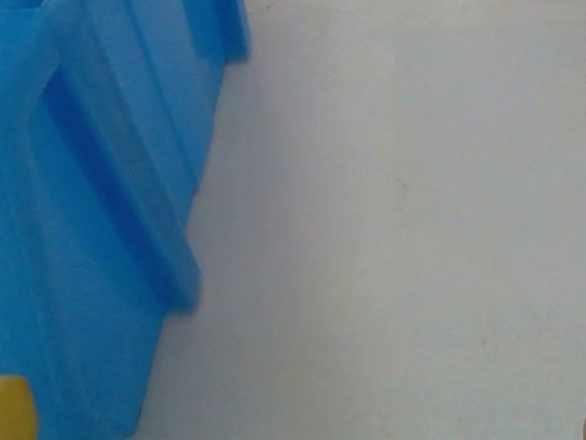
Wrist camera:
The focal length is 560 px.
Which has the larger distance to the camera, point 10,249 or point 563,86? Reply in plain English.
Farther: point 563,86
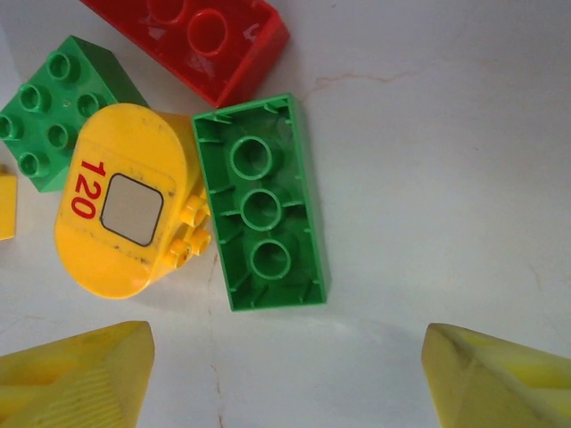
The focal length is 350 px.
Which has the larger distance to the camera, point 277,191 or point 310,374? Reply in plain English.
Farther: point 310,374
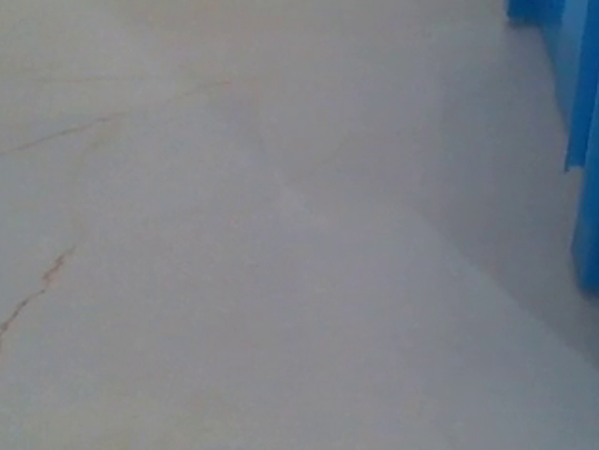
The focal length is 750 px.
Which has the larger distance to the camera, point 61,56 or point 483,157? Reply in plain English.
Farther: point 61,56
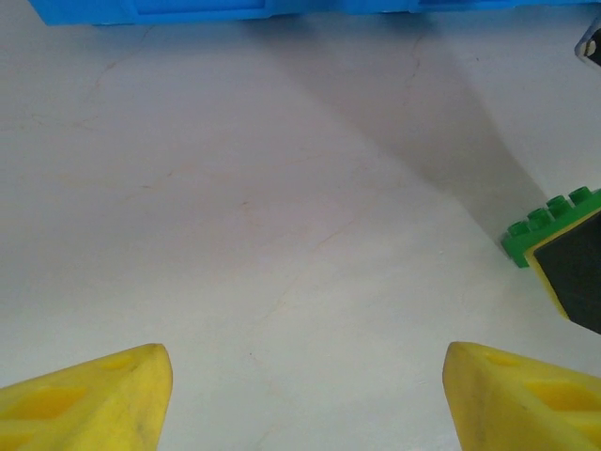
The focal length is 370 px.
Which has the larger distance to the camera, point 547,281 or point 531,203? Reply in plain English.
Farther: point 531,203
